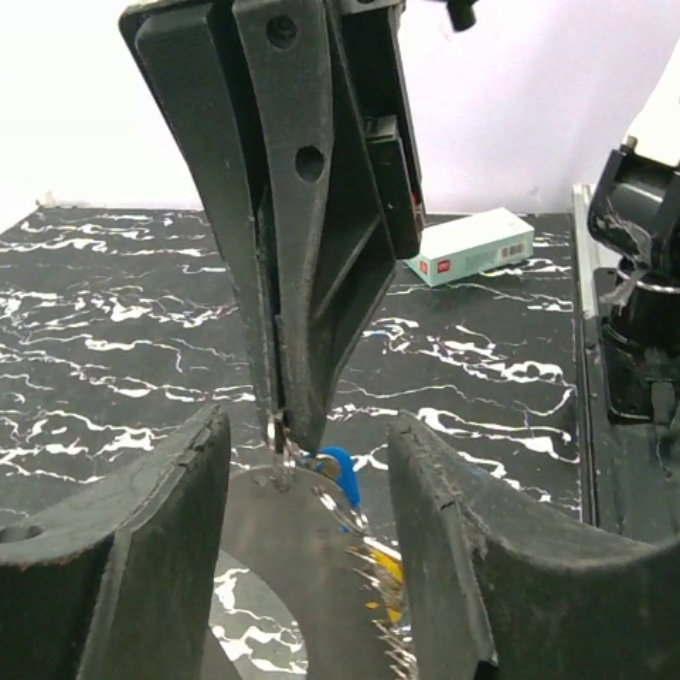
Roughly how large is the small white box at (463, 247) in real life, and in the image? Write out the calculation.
Real span ≈ 12.4 cm
Edge pixels: (407, 263), (533, 228)
Span in the image = √((533 - 407)² + (263 - 228)²) = 131 px
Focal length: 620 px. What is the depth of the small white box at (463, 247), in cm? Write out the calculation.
Distance = focal length · real span / span in the image = 620 · 12.4 / 131 = 58.7 cm
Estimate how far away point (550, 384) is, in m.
0.454
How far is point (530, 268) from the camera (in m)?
0.591
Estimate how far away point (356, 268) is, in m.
0.205
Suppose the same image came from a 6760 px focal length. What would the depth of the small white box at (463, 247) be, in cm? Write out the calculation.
Distance = focal length · real span / span in the image = 6760 · 12.4 / 131 = 639.9 cm
